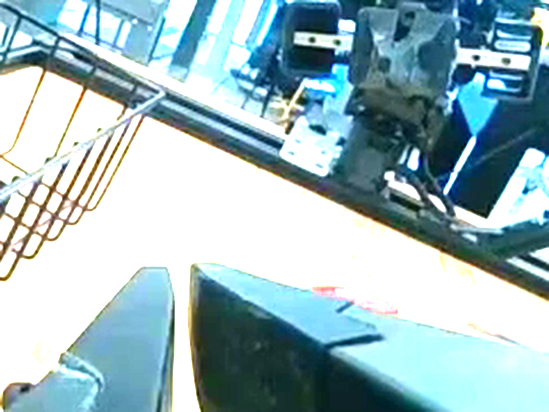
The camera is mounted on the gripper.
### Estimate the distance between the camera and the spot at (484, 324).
~635 millimeters.

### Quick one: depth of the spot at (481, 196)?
~1324 millimeters.

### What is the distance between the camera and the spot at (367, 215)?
~745 millimeters.

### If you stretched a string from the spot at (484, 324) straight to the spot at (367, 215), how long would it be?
~158 millimeters.

